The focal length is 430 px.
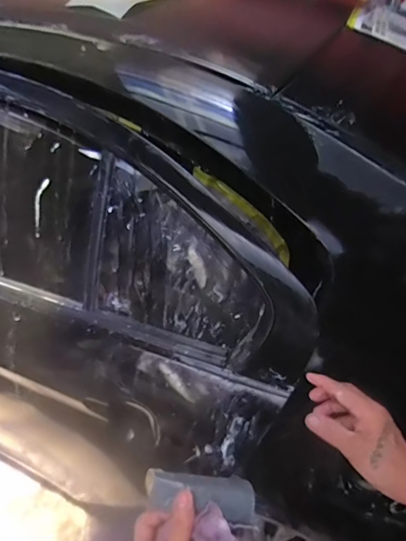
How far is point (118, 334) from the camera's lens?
716 millimetres

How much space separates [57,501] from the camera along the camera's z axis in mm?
1451

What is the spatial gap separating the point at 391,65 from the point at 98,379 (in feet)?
3.355

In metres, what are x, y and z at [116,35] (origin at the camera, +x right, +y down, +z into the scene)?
(-0.150, -0.410, 0.749)

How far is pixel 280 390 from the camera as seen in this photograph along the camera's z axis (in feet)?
2.026

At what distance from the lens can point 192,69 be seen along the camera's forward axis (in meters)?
0.735

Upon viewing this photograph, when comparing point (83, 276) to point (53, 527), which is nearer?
point (83, 276)

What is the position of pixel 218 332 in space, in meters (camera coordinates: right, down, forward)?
(0.023, 0.093, 0.646)

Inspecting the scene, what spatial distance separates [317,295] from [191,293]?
0.200 metres

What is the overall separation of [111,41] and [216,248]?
16.39 inches

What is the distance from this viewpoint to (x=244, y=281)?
601 millimetres

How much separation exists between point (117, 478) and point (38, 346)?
39.9 centimetres

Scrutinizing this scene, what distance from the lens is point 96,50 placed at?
0.719m

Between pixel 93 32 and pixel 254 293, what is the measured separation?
549 millimetres

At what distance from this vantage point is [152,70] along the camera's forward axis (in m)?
0.732

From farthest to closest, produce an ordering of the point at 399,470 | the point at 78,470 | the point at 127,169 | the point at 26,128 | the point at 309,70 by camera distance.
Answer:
the point at 309,70, the point at 78,470, the point at 26,128, the point at 127,169, the point at 399,470

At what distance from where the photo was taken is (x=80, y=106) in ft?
2.109

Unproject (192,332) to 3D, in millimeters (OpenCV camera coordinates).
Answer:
(-17, 97, 667)

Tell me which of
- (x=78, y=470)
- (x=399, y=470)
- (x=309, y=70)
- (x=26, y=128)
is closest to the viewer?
(x=399, y=470)

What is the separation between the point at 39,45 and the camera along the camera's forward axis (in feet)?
2.439

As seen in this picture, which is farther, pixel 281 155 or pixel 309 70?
pixel 309 70

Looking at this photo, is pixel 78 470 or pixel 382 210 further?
pixel 78 470

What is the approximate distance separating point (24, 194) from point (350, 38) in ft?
3.104
